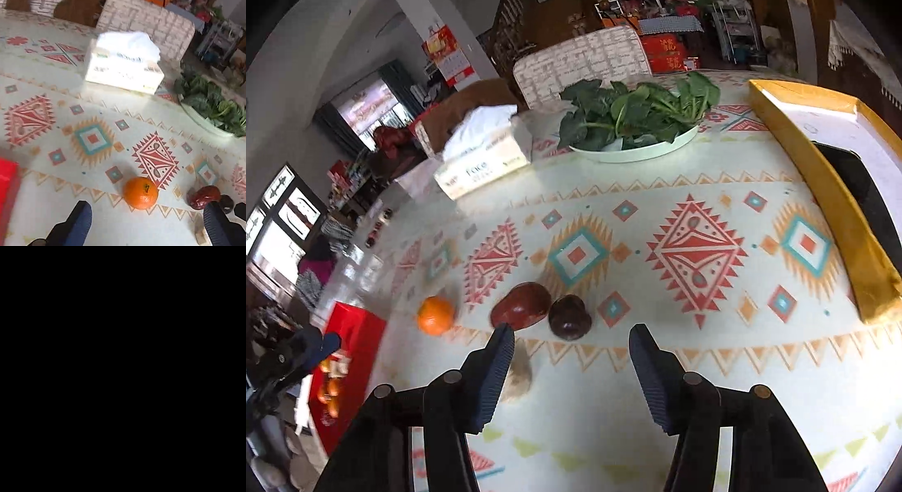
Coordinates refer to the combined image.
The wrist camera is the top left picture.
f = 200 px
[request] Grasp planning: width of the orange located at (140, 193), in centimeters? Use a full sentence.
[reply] The physical width of the orange located at (140, 193) comes out to 3.8 centimeters.
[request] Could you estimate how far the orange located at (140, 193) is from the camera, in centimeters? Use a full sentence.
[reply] In this image, the depth of the orange located at (140, 193) is roughly 20.0 centimeters.
